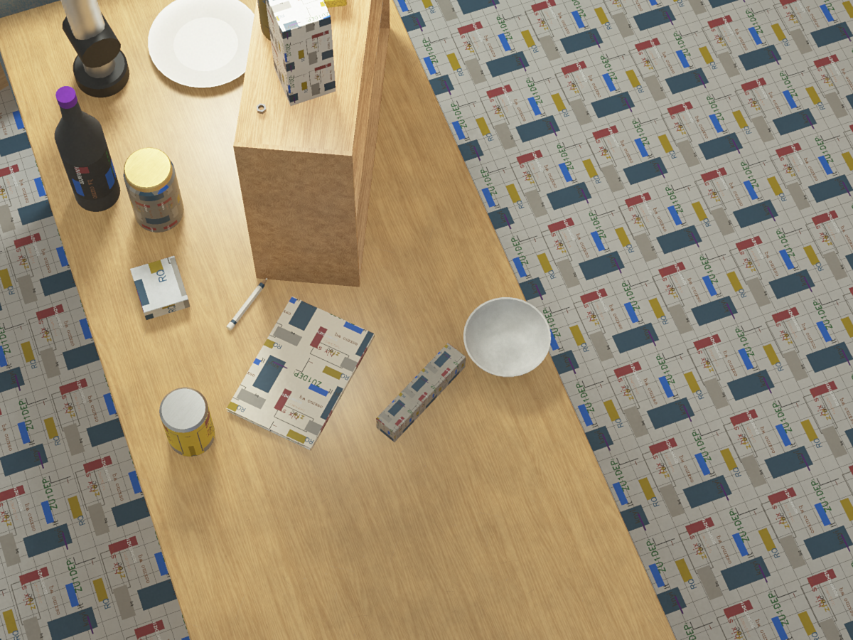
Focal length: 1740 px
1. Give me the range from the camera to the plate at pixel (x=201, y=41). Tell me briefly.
Its depth is about 3.04 metres.
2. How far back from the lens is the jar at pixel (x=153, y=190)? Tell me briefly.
The camera is 2.76 metres from the jar at pixel (x=153, y=190).
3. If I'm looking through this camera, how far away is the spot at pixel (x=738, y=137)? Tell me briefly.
The spot at pixel (x=738, y=137) sits about 3.78 metres away.
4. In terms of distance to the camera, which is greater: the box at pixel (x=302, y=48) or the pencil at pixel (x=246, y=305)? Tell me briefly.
the pencil
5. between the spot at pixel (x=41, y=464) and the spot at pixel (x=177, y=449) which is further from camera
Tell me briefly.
I think the spot at pixel (x=41, y=464).
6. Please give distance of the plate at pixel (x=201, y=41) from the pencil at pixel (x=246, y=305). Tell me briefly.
Roughly 0.52 metres.
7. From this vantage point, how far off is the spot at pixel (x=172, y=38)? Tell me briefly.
Estimated at 3.04 metres.
